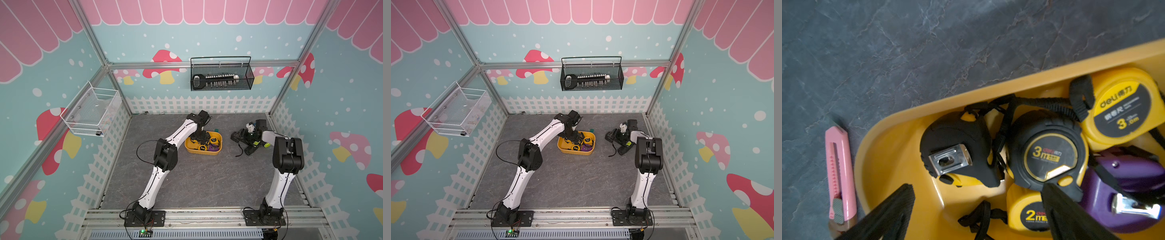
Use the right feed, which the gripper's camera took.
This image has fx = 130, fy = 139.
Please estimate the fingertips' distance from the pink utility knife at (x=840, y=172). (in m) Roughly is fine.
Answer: 0.16 m
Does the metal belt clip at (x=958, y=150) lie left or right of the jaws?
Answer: left
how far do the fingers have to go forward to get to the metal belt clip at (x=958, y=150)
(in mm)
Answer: 19 mm
